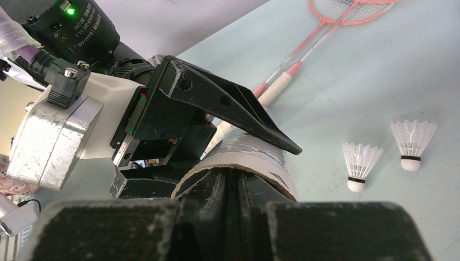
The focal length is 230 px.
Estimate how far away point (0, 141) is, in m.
0.646
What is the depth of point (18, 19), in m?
0.145
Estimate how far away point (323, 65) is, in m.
0.516
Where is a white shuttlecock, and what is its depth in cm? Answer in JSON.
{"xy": [413, 133], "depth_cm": 36.3}
